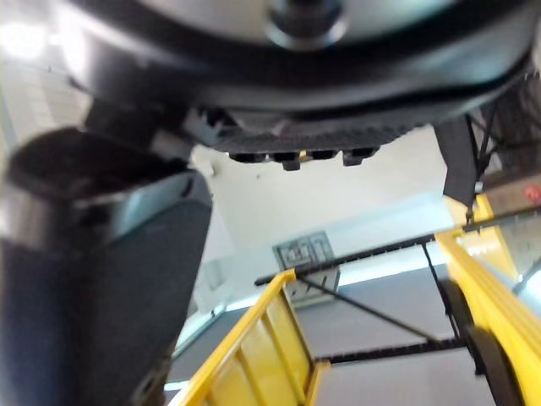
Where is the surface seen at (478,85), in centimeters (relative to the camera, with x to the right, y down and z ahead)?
(3.7, -2.3, 4.7)

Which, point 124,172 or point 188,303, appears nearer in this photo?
point 124,172

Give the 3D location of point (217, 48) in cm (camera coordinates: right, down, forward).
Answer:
(-1.0, -2.7, 4.2)

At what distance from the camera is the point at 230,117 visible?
0.181ft

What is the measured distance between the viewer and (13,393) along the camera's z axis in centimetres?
4.2

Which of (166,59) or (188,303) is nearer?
(166,59)

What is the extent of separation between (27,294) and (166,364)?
4.9 cm

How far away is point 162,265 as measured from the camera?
58 millimetres

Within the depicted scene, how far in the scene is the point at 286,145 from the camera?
7.6 cm

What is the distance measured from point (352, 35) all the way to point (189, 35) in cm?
2.7

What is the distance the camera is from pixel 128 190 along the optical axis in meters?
0.043

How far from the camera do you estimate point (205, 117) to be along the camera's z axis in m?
0.053

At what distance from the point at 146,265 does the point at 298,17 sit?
0.176 feet

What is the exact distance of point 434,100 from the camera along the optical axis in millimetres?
49

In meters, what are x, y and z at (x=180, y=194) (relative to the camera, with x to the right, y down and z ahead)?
(-0.021, -0.003, 0.055)

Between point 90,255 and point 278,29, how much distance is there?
0.048 meters

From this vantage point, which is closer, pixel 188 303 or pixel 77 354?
pixel 77 354

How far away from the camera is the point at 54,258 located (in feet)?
0.129

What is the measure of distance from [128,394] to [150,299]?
0.026 metres

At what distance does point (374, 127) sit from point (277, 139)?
2.5 cm

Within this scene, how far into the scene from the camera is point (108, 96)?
4.6 centimetres
